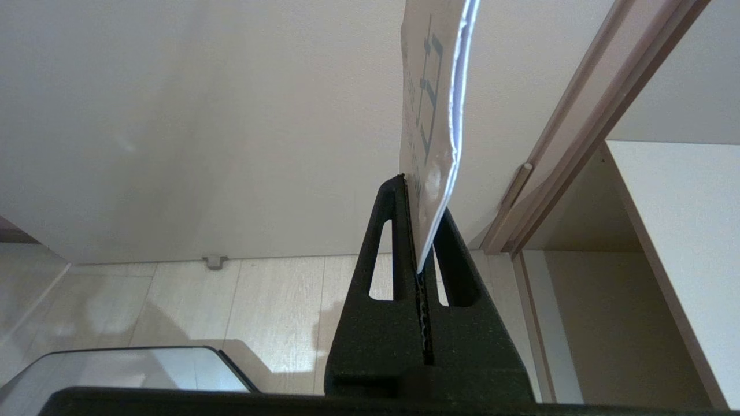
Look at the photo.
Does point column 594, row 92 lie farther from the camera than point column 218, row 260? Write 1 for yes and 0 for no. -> 0
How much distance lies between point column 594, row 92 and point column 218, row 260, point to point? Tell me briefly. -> About 75.6 cm, straight-line.
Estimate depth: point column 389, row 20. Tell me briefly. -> 39.3 cm.
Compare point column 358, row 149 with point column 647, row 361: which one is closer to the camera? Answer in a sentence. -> It looks like point column 358, row 149 is nearer.
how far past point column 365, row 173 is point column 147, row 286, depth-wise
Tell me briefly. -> About 20.5 cm.
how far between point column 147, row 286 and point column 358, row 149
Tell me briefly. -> Approximately 59.3 cm.
